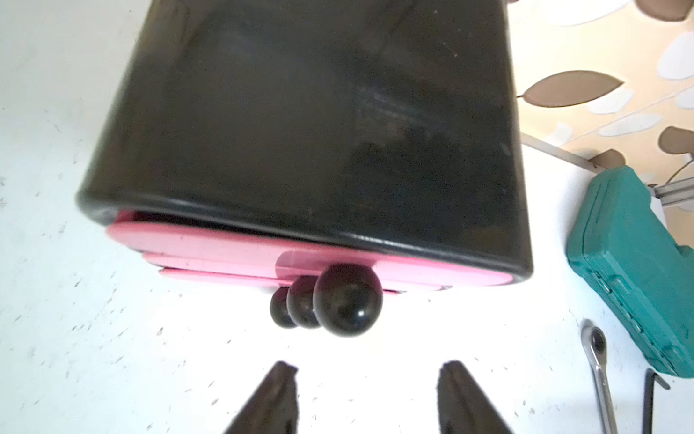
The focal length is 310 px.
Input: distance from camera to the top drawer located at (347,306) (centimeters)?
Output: About 12.5 cm.
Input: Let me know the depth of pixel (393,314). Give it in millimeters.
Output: About 312 mm.
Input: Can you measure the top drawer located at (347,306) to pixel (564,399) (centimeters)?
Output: About 39.6 cm.
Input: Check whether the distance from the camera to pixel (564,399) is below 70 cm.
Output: Yes.
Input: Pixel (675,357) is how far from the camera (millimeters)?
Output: About 397 mm.
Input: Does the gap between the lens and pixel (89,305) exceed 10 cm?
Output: Yes.
